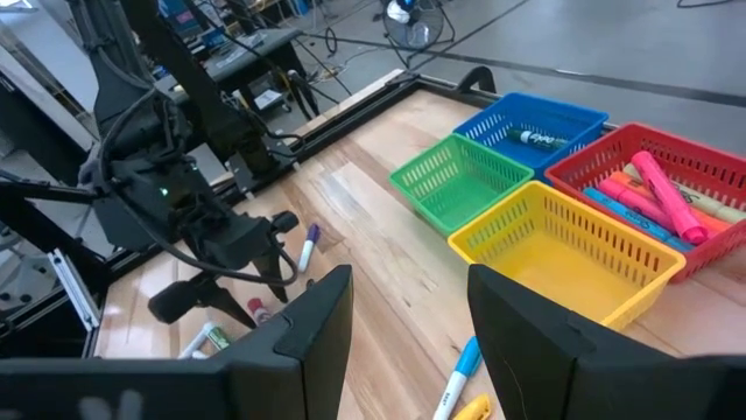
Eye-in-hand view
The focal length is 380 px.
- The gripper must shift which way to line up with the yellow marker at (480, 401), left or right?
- right
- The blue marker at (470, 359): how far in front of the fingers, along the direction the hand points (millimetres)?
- about 161 mm
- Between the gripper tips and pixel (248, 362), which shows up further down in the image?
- pixel (248, 362)
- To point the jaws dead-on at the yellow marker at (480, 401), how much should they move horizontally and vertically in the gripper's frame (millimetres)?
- 73 mm to the right, 186 mm down
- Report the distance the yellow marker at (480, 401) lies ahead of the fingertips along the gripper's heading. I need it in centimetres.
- about 12.7 cm
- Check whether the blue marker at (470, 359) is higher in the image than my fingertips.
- no
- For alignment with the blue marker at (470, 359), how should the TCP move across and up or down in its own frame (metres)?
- 0.072 m to the right, 0.175 m down
